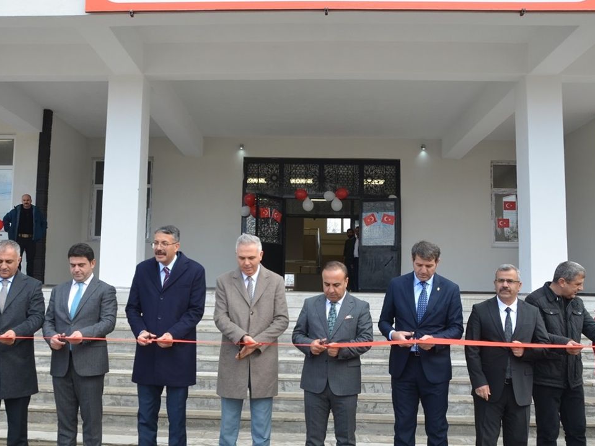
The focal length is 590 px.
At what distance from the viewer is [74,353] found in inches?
138

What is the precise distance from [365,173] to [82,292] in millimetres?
8778

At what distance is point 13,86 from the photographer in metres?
8.94

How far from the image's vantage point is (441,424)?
3475mm

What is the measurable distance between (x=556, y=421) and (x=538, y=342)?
511mm

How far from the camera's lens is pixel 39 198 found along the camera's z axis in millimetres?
9988

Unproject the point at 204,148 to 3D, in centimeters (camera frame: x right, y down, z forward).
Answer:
(-189, -152, 1186)

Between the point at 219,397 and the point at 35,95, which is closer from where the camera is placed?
the point at 219,397

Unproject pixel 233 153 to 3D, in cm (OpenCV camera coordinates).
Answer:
(-129, -140, 1183)

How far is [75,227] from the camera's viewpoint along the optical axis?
1146cm

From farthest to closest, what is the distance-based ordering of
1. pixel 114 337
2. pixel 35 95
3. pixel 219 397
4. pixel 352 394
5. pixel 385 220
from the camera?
pixel 385 220
pixel 35 95
pixel 114 337
pixel 219 397
pixel 352 394

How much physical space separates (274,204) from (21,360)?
8323 mm

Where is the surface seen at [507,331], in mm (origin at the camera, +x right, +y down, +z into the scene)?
(1263, 654, 3576)

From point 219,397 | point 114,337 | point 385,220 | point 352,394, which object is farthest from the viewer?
point 385,220

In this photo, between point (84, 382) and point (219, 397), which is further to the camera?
point (219, 397)

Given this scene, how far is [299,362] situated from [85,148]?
848cm

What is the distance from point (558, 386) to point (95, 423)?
282cm

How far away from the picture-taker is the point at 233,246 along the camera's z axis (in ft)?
39.1

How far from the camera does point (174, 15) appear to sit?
582cm

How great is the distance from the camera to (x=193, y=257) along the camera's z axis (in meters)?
11.7

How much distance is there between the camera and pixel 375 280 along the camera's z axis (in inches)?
449

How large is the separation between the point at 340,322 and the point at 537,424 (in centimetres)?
141

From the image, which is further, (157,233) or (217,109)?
(217,109)
